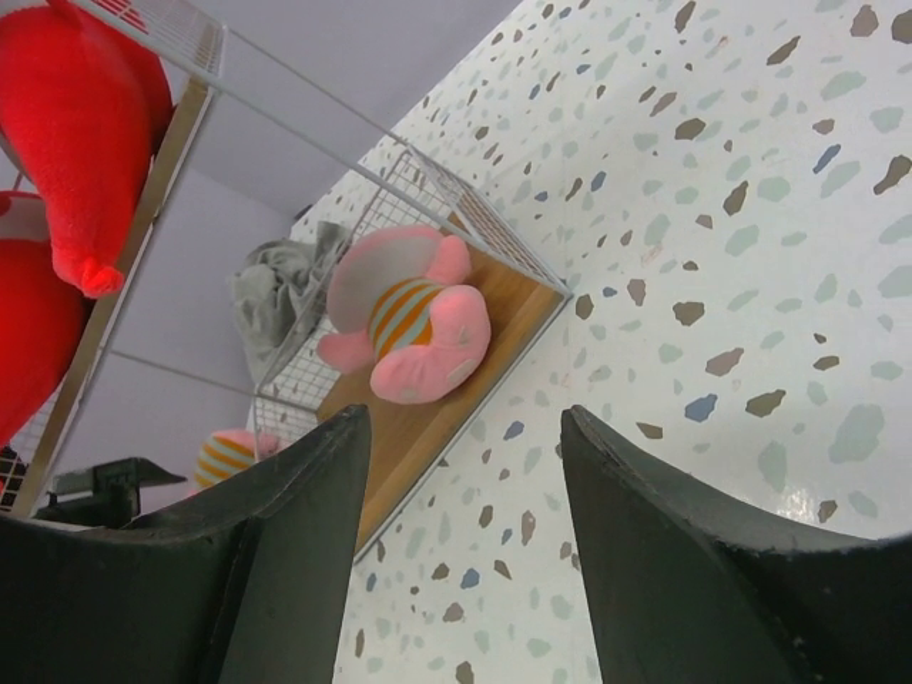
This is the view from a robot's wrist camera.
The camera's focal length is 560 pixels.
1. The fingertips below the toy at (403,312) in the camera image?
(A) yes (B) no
A
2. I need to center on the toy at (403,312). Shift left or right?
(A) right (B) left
B
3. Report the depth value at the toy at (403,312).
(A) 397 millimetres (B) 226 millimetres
A
